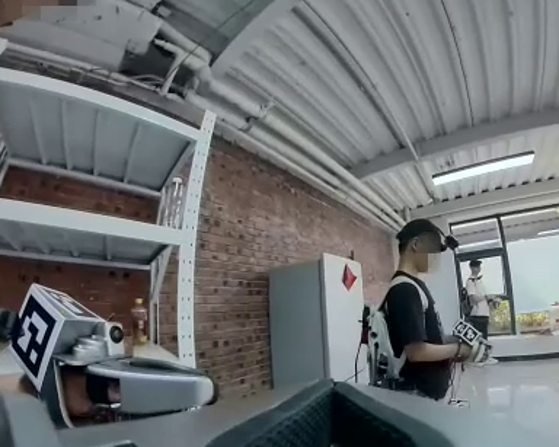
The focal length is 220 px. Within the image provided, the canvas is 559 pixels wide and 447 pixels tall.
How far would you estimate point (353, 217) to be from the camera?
2947 millimetres

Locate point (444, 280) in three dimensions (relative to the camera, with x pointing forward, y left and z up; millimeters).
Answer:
(2971, -2816, -881)

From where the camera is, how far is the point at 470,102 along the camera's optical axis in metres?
1.47

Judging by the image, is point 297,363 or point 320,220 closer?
point 297,363

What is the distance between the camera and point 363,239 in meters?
3.01

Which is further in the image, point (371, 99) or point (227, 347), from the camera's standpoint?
point (371, 99)

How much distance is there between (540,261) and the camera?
188.8 centimetres

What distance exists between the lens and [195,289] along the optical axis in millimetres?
1343

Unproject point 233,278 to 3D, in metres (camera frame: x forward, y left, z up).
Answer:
(1.536, 0.331, -0.377)

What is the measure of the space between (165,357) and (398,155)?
264.6 cm

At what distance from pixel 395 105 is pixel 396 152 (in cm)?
64.8

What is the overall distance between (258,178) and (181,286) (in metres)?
1.41

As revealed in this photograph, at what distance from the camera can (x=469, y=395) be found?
127.6cm

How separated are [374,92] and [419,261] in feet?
5.10

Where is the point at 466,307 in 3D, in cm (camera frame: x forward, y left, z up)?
(256.9, -306.2, -129.0)

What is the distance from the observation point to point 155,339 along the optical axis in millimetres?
1016

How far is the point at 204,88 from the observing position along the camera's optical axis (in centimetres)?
140.9

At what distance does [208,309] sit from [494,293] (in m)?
4.14

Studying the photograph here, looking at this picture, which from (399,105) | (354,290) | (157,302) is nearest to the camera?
(157,302)

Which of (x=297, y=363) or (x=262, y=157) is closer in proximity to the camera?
(x=297, y=363)

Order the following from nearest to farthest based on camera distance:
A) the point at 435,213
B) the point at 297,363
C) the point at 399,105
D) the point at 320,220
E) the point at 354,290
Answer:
the point at 297,363 → the point at 354,290 → the point at 399,105 → the point at 320,220 → the point at 435,213

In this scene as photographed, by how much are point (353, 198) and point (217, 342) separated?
2191 millimetres

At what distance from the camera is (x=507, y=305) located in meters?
2.13
